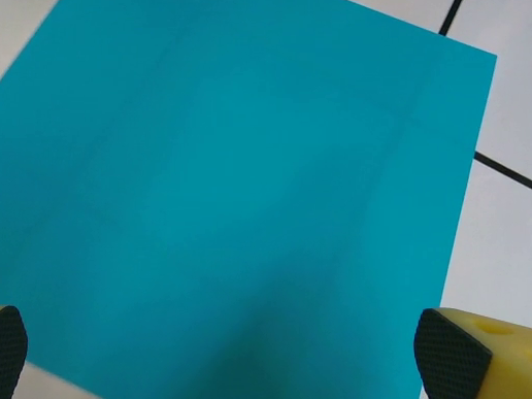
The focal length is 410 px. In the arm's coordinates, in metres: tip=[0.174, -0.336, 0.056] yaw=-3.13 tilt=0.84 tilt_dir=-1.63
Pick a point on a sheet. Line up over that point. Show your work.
Sheet: at (217, 187)
Going straight down, the gripper lands at: (208, 330)
Gap right in the image ≈ 0.003 m
Gap up in the image ≈ 0.052 m
Image right, in the arm's axes = (cos(yaw), sin(yaw)) = (cos(-3.13), sin(-3.13)) = (-1.000, -0.012)
Image up, in the arm's axes = (-sin(yaw), cos(yaw)) = (0.012, -1.000)
Move = gap right × image right + gap up × image up = 0.003 × (-1.000, -0.012) + 0.052 × (0.012, -1.000) = (-0.002, -0.052) m
Target = tip + move = (0.174, -0.336) + (-0.002, -0.052) = (0.172, -0.388) m
Distance to move = √((-0.002)² + (-0.052)²) = 0.052 m
Already lined up (within 0.02 m)? 0.052 ≥ 0.02, so no
